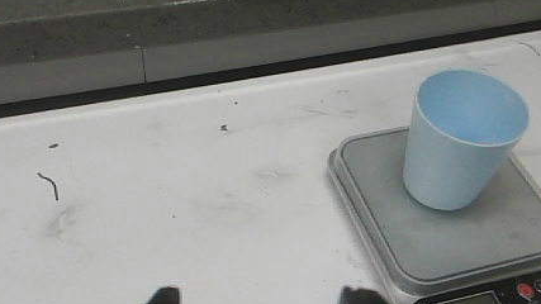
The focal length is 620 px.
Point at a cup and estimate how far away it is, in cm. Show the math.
Pixel: (469, 117)
Endpoints: (413, 196), (493, 77)
Apparent span = √((493 − 413)² + (196 − 77)²) = 143 px
True span ≈ 10.0 cm
Distance from the camera = focal length × true span / apparent span = 620 × 10.0 / 143 = 43.4 cm
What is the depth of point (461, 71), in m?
0.43
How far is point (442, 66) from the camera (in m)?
0.64
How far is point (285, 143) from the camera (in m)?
0.55
